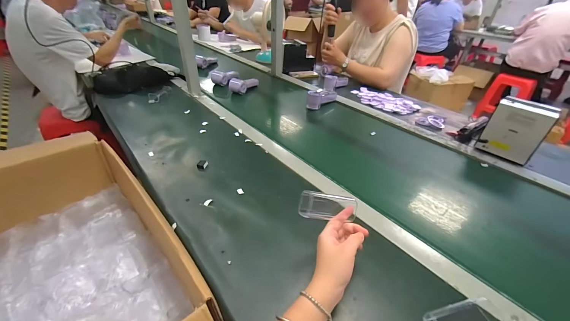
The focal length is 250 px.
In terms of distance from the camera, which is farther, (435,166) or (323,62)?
(323,62)

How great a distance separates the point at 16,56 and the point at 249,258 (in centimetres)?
151.4

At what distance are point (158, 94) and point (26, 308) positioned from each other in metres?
0.753

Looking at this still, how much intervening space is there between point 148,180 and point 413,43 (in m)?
1.277

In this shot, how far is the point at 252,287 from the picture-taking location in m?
0.428

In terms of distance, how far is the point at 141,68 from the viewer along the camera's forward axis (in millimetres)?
1108

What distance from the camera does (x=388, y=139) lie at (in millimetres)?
806

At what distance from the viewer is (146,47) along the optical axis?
235.7 cm

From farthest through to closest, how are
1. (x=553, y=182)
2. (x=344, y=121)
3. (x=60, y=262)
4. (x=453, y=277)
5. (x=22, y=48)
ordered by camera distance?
(x=22, y=48) > (x=344, y=121) > (x=553, y=182) > (x=60, y=262) > (x=453, y=277)

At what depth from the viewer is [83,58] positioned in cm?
126.6

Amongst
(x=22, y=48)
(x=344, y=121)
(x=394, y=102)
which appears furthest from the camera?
(x=22, y=48)

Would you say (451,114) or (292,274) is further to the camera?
(451,114)

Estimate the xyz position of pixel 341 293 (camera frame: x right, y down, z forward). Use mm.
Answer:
(79, 186, 351)

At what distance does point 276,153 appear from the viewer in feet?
2.364

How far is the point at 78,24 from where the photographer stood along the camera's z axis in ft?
5.949

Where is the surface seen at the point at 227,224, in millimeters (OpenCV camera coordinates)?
(-118, 130, 513)

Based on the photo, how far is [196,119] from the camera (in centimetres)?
87.3

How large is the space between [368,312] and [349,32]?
140.6cm

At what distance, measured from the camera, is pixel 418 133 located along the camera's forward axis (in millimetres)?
831

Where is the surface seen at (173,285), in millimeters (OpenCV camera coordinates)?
(-206, 229, 462)

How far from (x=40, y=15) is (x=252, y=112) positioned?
0.996 meters

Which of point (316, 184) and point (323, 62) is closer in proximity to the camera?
point (316, 184)

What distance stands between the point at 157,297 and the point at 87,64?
4.466 ft
